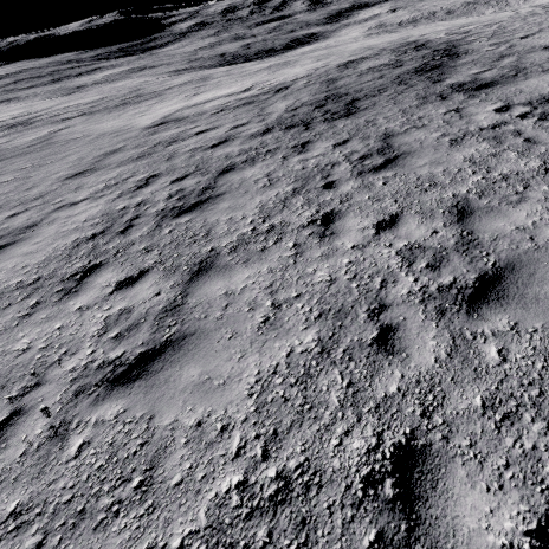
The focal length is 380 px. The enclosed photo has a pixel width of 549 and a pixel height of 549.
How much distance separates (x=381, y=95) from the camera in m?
11.9

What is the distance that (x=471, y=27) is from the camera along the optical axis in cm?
2206

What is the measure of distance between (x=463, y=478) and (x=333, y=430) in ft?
3.52

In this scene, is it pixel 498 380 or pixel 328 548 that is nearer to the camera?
pixel 328 548

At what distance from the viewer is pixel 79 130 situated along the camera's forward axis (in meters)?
17.3

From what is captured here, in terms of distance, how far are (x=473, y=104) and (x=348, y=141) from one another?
12.0 feet

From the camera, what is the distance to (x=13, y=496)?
385cm

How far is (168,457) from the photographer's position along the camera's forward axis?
3.70 meters

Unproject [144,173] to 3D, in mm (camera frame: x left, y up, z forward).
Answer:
(3485, 2809, 10537)

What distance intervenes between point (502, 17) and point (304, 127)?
26210 millimetres

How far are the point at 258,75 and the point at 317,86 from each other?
7703 millimetres

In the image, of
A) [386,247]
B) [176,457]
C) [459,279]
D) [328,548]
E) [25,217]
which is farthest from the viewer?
[25,217]

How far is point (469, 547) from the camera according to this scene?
2582mm

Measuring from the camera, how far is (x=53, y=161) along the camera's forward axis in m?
13.6

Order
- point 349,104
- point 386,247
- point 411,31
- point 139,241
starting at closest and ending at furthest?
point 386,247 → point 139,241 → point 349,104 → point 411,31

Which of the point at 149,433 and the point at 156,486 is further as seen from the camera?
the point at 149,433

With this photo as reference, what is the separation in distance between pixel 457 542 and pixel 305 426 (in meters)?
1.38

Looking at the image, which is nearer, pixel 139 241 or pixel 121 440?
pixel 121 440

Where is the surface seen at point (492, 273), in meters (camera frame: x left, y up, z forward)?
(-2.64, 0.01, 4.33)

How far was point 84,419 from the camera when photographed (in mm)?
4308

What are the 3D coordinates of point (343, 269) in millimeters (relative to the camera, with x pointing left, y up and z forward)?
(-960, 89, 5115)

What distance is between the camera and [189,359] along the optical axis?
4.57 metres

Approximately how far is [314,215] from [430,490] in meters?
4.46
